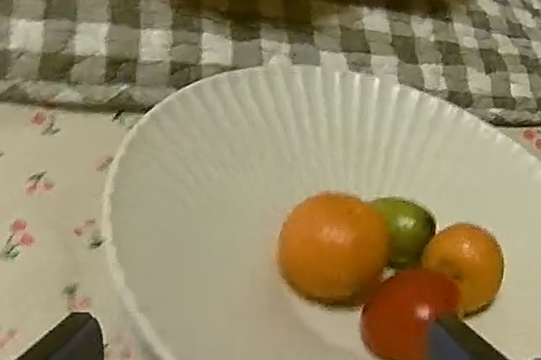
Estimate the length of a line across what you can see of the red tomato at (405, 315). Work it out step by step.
Physical size ≈ 3.8 cm
Endpoints: (379, 357), (434, 271)
Size in the image = √((434 - 379)² + (357 - 271)²) = 102 px
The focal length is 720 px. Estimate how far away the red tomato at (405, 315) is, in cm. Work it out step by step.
Distance = focal length · physical size / size in the image = 720 · 3.8 / 102 = 26.8 cm
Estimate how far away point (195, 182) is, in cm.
28.0
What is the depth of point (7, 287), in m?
0.247
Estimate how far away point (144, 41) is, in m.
0.339
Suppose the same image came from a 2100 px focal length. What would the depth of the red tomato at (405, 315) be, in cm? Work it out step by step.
Distance = focal length · physical size / size in the image = 2100 · 3.8 / 102 = 78.2 cm
